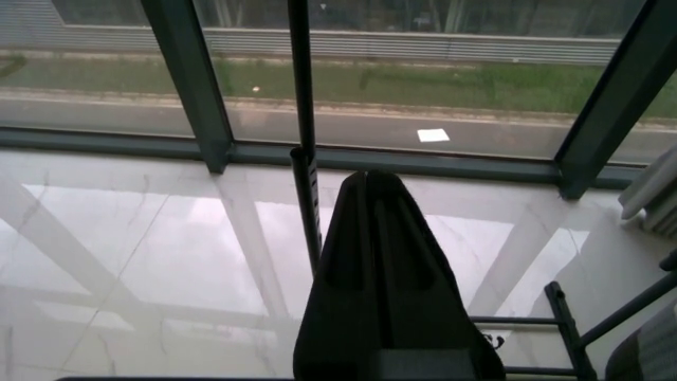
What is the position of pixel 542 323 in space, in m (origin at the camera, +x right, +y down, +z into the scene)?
(0.633, 0.401, 1.050)

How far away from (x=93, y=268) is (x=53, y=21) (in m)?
0.90

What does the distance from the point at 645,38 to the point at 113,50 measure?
5.878 ft

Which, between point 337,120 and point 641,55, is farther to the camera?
point 337,120

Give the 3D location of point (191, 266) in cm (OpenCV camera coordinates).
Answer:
(-50.7, 26.1, 122.2)

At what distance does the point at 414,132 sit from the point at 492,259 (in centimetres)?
59.9

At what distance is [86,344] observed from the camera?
1.05 meters

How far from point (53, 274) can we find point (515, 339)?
1548mm

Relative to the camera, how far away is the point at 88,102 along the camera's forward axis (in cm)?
152.2

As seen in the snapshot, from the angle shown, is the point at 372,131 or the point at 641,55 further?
the point at 372,131

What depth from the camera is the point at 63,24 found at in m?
1.25

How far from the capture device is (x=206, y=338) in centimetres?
105.4

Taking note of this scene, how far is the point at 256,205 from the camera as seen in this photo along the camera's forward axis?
1411 millimetres

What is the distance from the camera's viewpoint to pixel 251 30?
1213mm

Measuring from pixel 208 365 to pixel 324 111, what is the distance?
1.01m

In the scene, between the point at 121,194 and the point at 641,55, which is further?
the point at 121,194

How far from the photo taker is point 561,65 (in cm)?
117.8

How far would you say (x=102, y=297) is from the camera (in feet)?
3.75

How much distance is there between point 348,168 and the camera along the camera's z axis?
1525 mm

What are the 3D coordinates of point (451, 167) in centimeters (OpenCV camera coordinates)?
(49.6, -10.6, 148.1)

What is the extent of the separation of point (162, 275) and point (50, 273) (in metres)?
0.40
